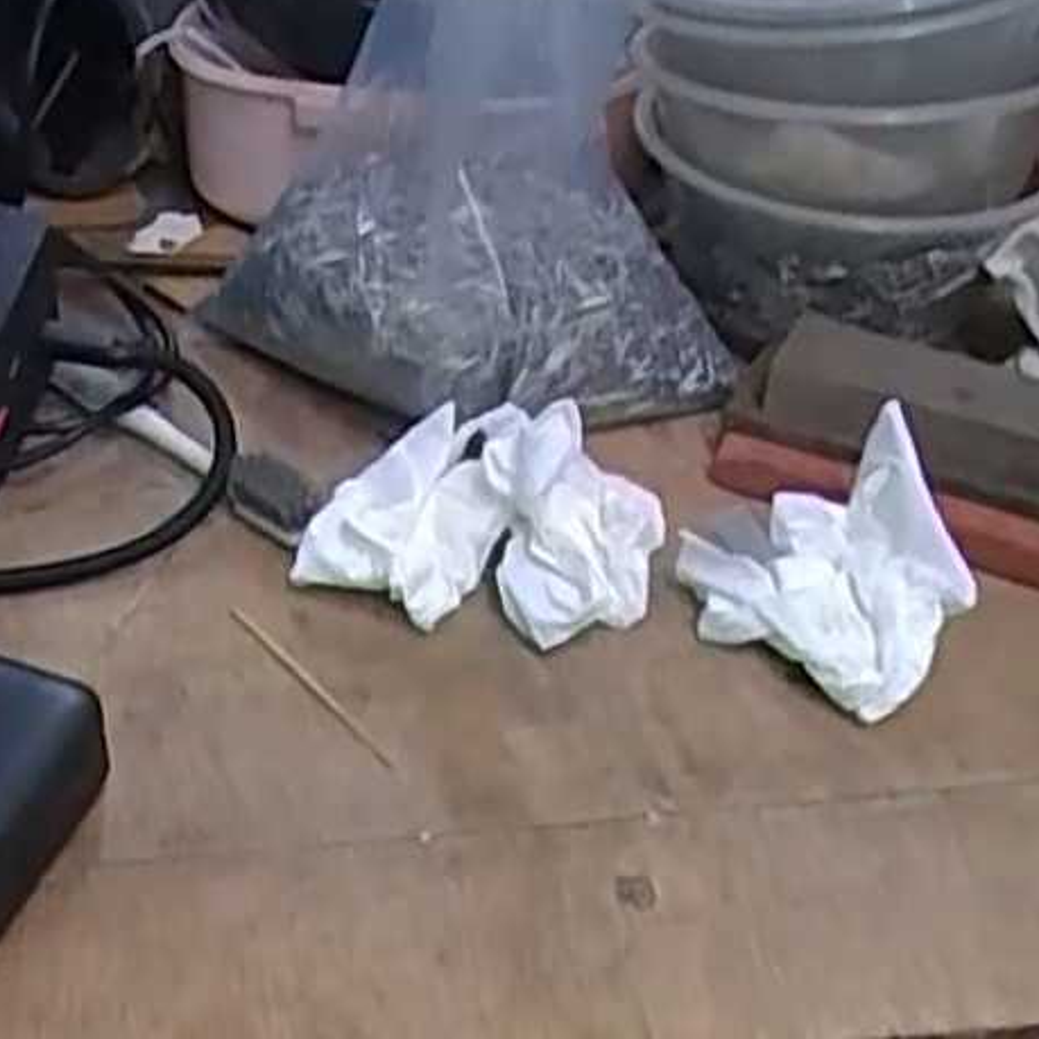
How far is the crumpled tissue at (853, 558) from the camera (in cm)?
33.5
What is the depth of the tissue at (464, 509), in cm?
35.6
